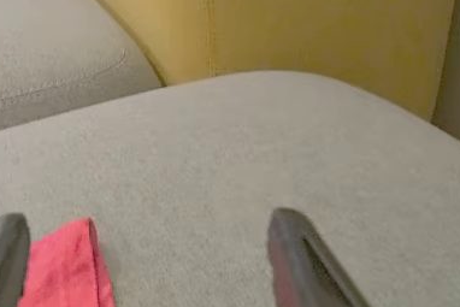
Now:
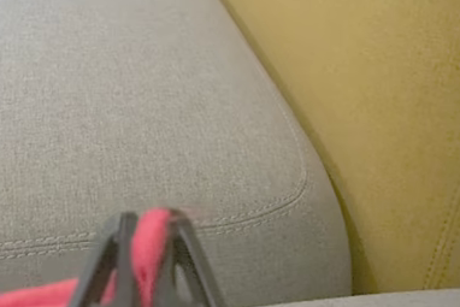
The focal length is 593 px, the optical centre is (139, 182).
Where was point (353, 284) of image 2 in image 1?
hidden
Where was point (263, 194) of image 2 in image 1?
[95, 64]
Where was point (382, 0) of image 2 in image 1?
out of view
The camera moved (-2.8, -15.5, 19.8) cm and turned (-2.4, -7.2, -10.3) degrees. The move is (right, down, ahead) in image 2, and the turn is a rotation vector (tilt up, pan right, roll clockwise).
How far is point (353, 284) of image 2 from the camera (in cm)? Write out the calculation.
Same point in image 1: hidden, so can't triangulate
Depth by eye ≈ 44.8 cm
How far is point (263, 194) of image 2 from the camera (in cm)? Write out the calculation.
Same point in image 1: (95, 64)
Lens distortion: small
With the camera's turn undone = (95, 64) rotated by (2.4, 7.2, 10.3) degrees = (193, 39)
Parallax in y = 39 − 194 = -155 px
Pixels from centre = 39 − 182 = -143 px
Depth = (focal length × move down − pixels from centre × move ahead) / parallax = (593 × (-15.5) − (-143) × 19.8) / (-155) = (-9191.5 − (-2831.4)) / (-155) = -6360.1 / (-155) = 41.0 cm
